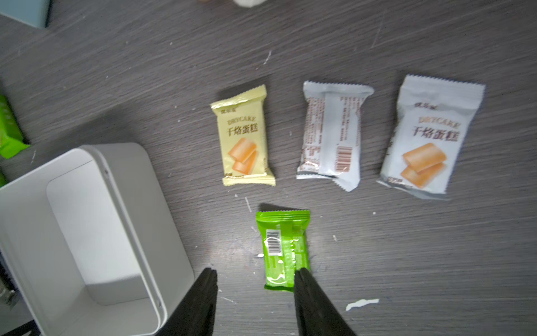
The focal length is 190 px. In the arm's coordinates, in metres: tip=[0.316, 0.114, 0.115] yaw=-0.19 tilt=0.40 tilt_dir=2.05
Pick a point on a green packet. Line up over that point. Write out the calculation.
Green packet: at (282, 225)
Going straight down, the gripper lands at: (288, 204)
Offset right in the picture ≈ -0.004 m
Offset up in the picture ≈ -0.017 m
Picture right, in the arm's axes = (cos(yaw), sin(yaw)) = (cos(-0.19), sin(-0.19)) = (0.982, -0.189)
Picture up, in the arm's axes = (-sin(yaw), cos(yaw)) = (0.189, 0.982)
Move = offset right × picture right + offset up × picture up = -0.004 × (0.982, -0.189) + (-0.017) × (0.189, 0.982) = (-0.007, -0.016) m
Goal = tip + move = (0.316, 0.114) + (-0.007, -0.016) = (0.309, 0.098) m
Length of the move = √((-0.007)² + (-0.016)²) = 0.017 m
Already lined up (within 0.02 m)? 0.017 < 0.02, so yes
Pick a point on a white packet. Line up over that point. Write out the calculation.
White packet: at (331, 147)
Going straight down, the gripper lands at: (288, 204)
Offset right in the picture ≈ 0.038 m
Offset up in the picture ≈ 0.057 m
Picture right, in the arm's axes = (cos(yaw), sin(yaw)) = (cos(-0.19), sin(-0.19)) = (0.982, -0.189)
Picture up, in the arm's axes = (-sin(yaw), cos(yaw)) = (0.189, 0.982)
Move = offset right × picture right + offset up × picture up = 0.038 × (0.982, -0.189) + 0.057 × (0.189, 0.982) = (0.048, 0.049) m
Goal = tip + move = (0.316, 0.114) + (0.048, 0.049) = (0.364, 0.163) m
Length of the move = √(0.048² + 0.049²) = 0.069 m
Already lined up (within 0.02 m)? 0.069 ≥ 0.02, so no
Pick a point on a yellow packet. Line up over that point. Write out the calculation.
Yellow packet: at (237, 111)
Going straight down, the gripper lands at: (288, 204)
Offset right in the picture ≈ -0.047 m
Offset up in the picture ≈ 0.088 m
Picture right, in the arm's axes = (cos(yaw), sin(yaw)) = (cos(-0.19), sin(-0.19)) = (0.982, -0.189)
Picture up, in the arm's axes = (-sin(yaw), cos(yaw)) = (0.189, 0.982)
Move = offset right × picture right + offset up × picture up = -0.047 × (0.982, -0.189) + 0.088 × (0.189, 0.982) = (-0.030, 0.095) m
Goal = tip + move = (0.316, 0.114) + (-0.030, 0.095) = (0.286, 0.209) m
Length of the move = √((-0.030)² + 0.095²) = 0.100 m
Already lined up (within 0.02 m)? 0.100 ≥ 0.02, so no
